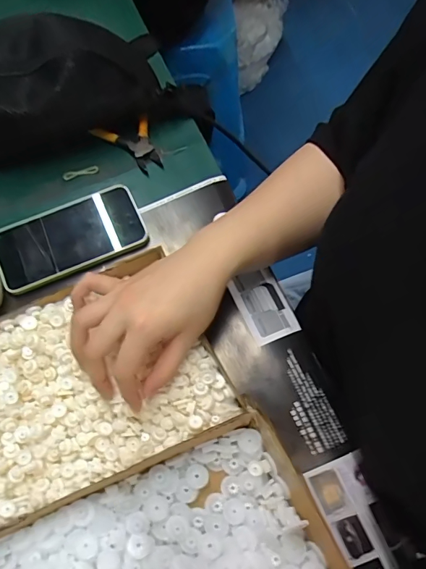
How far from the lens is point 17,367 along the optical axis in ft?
1.12

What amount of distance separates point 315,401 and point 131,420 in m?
0.17

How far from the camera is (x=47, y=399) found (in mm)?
332

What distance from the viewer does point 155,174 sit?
0.47 m

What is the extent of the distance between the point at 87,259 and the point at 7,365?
0.448 feet

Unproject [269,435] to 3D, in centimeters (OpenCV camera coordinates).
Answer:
(4.7, 12.7, 32.9)

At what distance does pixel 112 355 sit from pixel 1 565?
18.7 cm

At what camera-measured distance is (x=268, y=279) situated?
42.9 centimetres

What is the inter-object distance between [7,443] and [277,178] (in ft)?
1.12

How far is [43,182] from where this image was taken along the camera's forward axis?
1.509 feet

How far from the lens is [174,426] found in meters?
0.35

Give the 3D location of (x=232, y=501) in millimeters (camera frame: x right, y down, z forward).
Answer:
(17, 190, 334)

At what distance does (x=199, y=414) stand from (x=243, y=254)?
14.2 centimetres

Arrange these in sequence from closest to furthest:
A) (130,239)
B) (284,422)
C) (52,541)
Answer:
(52,541) → (284,422) → (130,239)

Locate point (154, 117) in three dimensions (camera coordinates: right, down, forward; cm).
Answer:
(-6.9, -18.7, 48.5)

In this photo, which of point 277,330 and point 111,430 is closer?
point 111,430

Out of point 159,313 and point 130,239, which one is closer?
point 159,313

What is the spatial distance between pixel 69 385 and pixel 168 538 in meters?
0.16

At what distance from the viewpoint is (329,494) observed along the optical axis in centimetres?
34.8

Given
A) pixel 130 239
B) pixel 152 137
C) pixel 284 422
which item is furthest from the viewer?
pixel 152 137

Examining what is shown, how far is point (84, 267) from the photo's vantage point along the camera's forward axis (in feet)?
1.39

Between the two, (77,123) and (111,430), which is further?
(77,123)

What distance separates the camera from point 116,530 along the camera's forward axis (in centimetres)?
31.2
